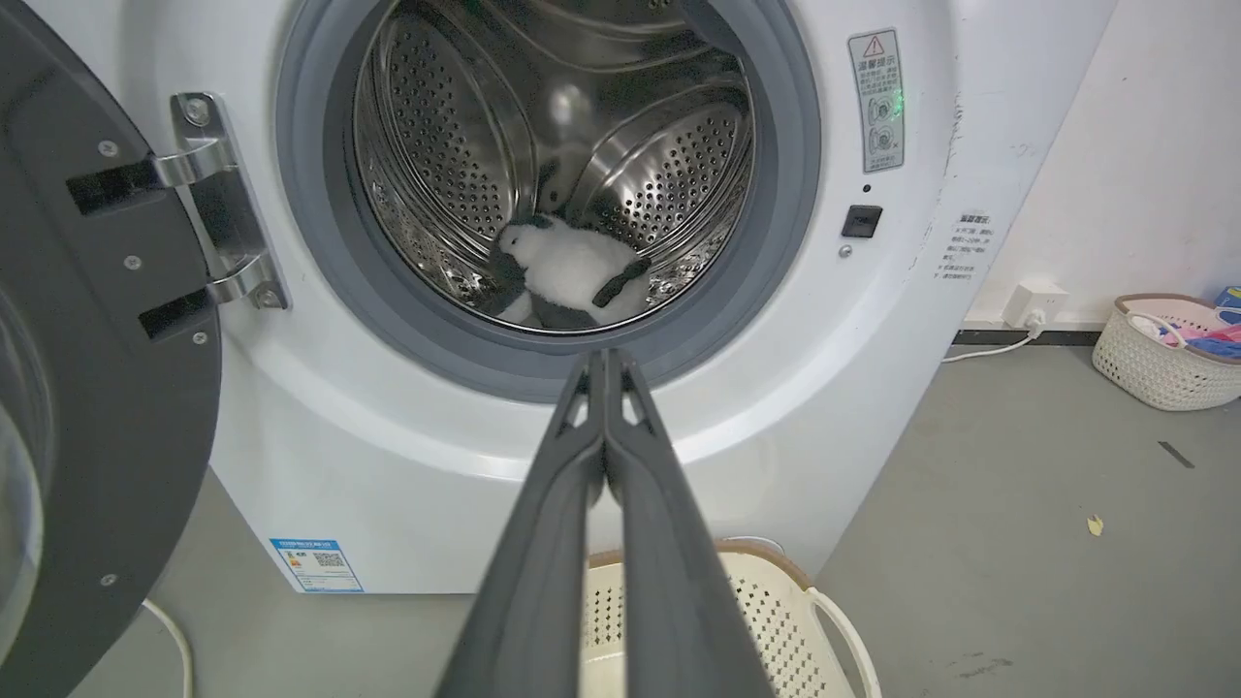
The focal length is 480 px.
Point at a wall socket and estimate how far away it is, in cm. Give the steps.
Pixel: (1035, 297)
Endpoints: (1022, 327), (1048, 282)
Apparent size = sqrt((1048 - 1022)^2 + (327 - 282)^2) = 52 px
True size ≈ 10.5 cm
Depth = focal length * true size / apparent size = 480 * 10.5 / 52 = 96.9 cm
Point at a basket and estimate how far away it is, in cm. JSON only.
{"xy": [778, 597], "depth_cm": 47.1}
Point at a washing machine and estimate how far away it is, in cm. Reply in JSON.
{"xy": [277, 156], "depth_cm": 28.2}
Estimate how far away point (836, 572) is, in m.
0.611
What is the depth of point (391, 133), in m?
0.608
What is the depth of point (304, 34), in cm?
24.4
